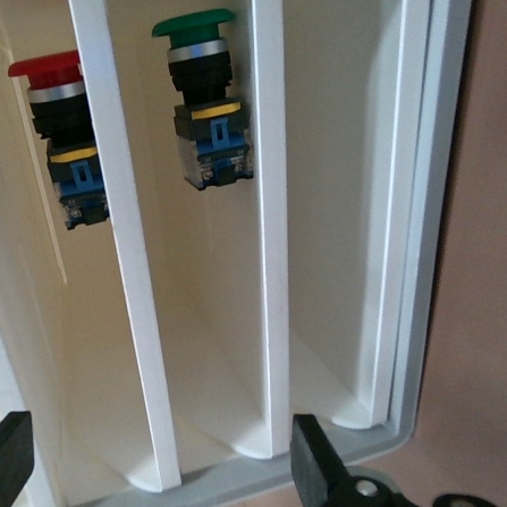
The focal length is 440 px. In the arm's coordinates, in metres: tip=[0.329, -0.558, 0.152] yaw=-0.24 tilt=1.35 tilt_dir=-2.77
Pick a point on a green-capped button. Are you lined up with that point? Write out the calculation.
Green-capped button: pixel (202, 101)
Where the gripper would land if lowered vertically: (505, 343)
Error right in the picture ≈ -0.110 m
Error up in the picture ≈ 0.085 m
Picture right, in the arm's axes = (cos(yaw), sin(yaw)) = (cos(-0.24), sin(-0.24)) = (0.971, -0.238)
Picture up, in the arm's axes = (-sin(yaw), cos(yaw)) = (0.238, 0.971)
Move = error right × picture right + error up × picture up = -0.110 × (0.971, -0.238) + 0.085 × (0.238, 0.971) = (-0.087, 0.109) m
Goal = tip + move = (0.329, -0.558) + (-0.087, 0.109) = (0.242, -0.449) m
Distance to move = √((-0.087)² + 0.109²) = 0.139 m
Lined up (within 0.02 m)? 0.139 ≥ 0.02, so no
